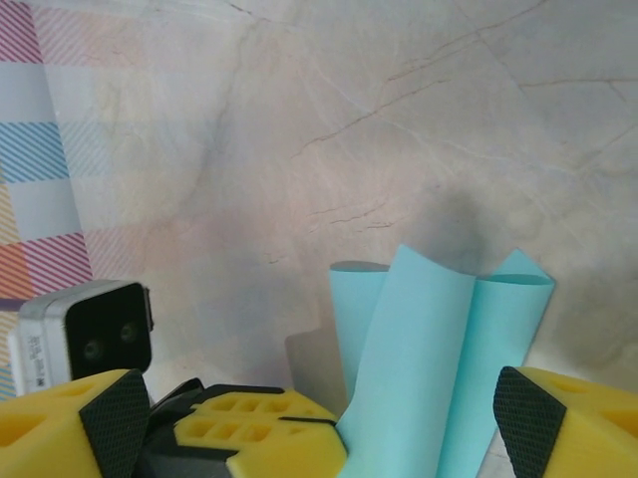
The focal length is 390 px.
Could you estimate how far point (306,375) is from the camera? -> approximately 0.189 metres
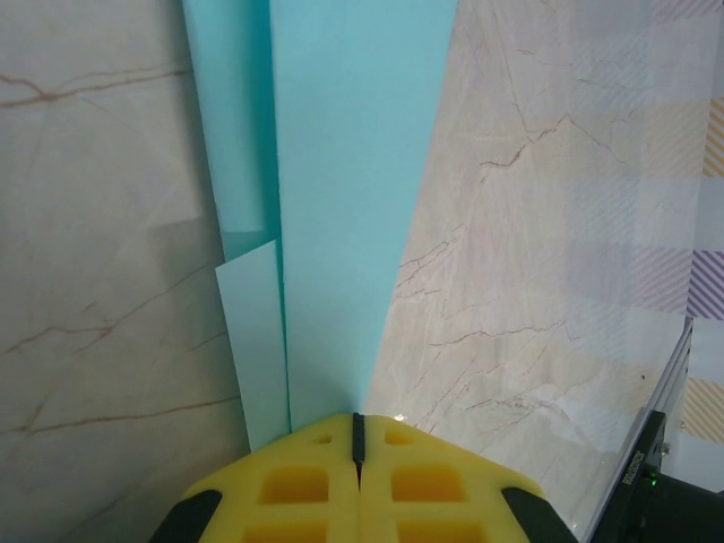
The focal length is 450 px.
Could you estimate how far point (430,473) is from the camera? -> approximately 0.069 metres
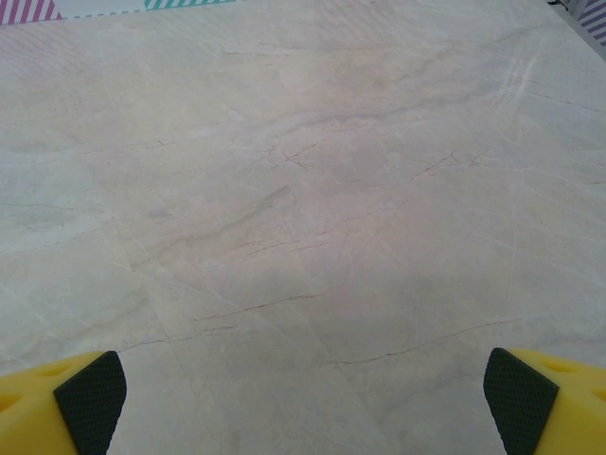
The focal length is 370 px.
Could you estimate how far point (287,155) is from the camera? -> approximately 0.232 metres
